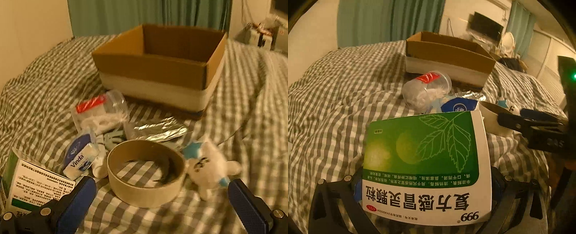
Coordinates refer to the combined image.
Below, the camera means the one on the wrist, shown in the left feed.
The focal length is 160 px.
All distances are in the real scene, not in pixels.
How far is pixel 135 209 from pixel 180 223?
0.045 m

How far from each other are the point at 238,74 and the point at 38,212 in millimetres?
429

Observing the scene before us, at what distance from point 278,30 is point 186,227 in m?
1.941

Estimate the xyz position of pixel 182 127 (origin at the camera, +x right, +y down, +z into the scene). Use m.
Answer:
(0.057, 0.015, 0.232)

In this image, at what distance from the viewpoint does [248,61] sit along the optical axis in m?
0.370

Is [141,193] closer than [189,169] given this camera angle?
Yes

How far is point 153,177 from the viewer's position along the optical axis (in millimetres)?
173

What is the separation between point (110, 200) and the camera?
0.462 feet

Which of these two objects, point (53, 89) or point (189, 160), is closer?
point (189, 160)

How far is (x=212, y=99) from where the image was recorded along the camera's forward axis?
293 millimetres

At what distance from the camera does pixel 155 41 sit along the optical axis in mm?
386

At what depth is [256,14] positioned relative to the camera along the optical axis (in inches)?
51.09

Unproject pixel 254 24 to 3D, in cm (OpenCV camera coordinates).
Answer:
(124.4, -114.5, 130.3)

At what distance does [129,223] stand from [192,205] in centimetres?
6.7

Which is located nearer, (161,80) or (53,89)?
(161,80)

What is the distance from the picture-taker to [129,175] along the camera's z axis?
17.5cm

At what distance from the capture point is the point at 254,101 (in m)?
0.259
